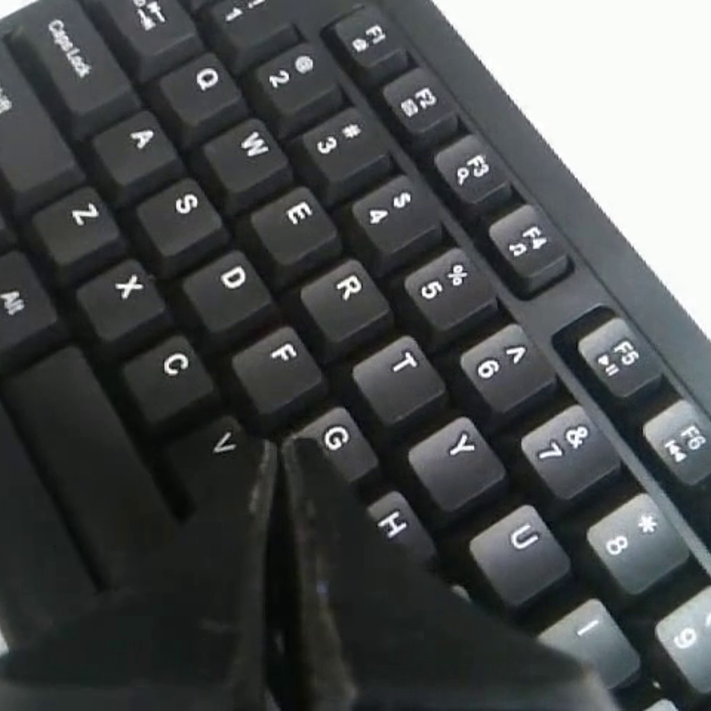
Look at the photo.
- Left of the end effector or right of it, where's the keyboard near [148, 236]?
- Left
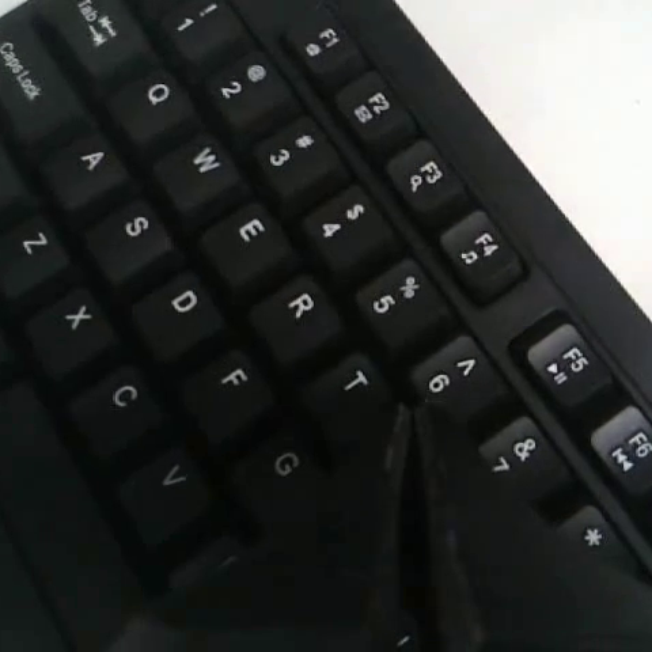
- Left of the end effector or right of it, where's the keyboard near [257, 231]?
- Left
